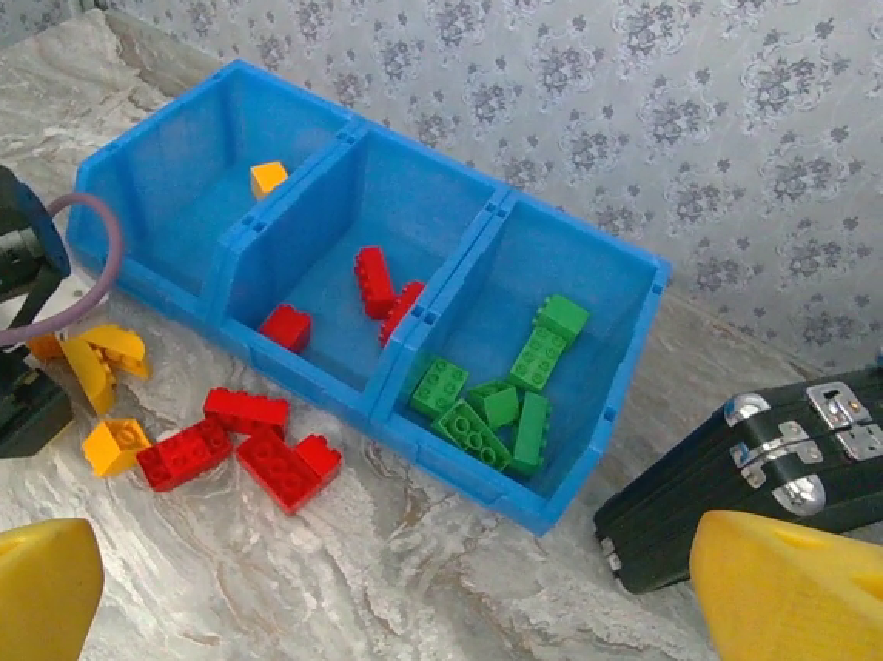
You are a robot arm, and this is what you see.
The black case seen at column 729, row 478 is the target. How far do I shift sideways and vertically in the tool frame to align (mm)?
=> Right by 180 millimeters, down by 142 millimeters.
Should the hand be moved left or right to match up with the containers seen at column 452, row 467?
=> Right.
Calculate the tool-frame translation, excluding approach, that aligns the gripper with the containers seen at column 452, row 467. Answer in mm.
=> Right by 44 millimeters, down by 212 millimeters.
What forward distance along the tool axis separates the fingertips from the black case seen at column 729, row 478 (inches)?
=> 7 inches.
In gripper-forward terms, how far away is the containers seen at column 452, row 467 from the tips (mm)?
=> 277 millimeters.
